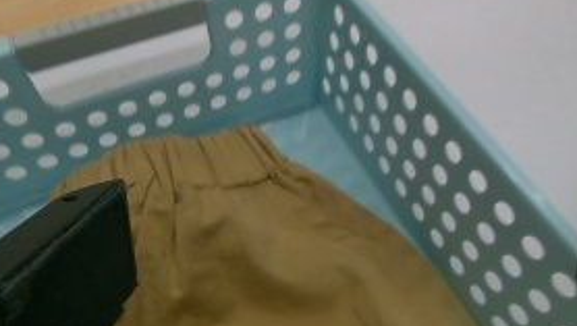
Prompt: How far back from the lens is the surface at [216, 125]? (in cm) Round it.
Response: 26

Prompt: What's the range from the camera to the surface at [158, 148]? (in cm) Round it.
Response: 23

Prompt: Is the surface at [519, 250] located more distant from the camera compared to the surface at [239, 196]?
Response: No

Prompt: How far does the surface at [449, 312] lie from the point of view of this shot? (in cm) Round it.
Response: 20

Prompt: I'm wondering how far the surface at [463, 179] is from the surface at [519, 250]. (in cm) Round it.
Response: 3

